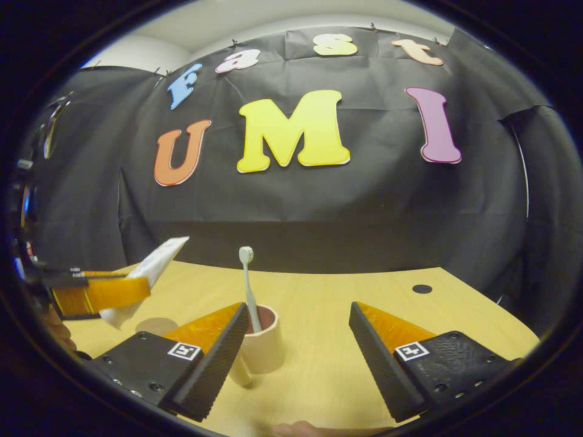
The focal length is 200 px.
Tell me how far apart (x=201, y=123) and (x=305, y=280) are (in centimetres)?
76.4

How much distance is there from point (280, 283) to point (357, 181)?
0.375 metres

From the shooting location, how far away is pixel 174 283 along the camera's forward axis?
47.7cm

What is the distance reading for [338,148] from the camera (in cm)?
51.0

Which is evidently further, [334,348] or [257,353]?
[334,348]

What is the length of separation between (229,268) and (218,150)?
18.42 inches

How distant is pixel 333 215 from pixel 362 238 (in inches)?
4.39

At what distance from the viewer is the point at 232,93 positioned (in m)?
0.613

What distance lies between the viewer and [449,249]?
43.7 cm

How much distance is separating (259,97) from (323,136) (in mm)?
325

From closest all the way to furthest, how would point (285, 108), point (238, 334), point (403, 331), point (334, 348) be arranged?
1. point (403, 331)
2. point (238, 334)
3. point (334, 348)
4. point (285, 108)

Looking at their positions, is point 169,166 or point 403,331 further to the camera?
point 169,166

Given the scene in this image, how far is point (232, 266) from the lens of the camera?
0.618m

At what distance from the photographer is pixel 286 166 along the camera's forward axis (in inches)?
21.88

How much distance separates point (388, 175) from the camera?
46.6 cm

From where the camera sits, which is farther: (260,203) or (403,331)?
(260,203)

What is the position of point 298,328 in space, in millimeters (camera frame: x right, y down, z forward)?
(11, 221, 295)

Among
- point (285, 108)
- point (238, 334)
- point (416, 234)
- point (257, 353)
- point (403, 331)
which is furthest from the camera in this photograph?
point (285, 108)

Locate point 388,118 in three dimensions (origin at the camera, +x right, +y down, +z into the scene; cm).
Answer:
(28.5, -34.4, 45.2)

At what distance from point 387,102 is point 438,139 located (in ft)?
0.682

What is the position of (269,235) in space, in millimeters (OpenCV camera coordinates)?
(-66, 56, 571)

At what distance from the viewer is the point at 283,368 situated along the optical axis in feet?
0.633

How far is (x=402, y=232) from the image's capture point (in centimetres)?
47.9
